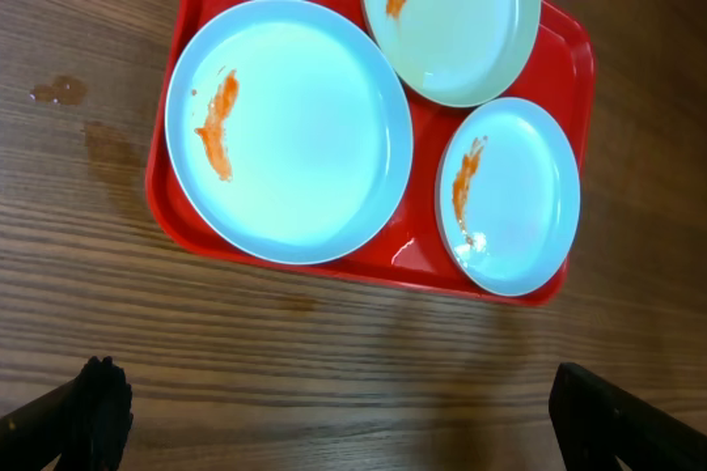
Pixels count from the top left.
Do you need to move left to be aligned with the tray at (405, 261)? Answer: Nope
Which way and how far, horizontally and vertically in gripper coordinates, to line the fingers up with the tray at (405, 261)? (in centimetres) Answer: Right: 5.6 centimeters, down: 10.6 centimeters
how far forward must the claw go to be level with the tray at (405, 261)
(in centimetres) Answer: About 24.7 centimeters
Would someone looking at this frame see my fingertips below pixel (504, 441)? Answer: Nope
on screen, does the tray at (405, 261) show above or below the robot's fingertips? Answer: Above
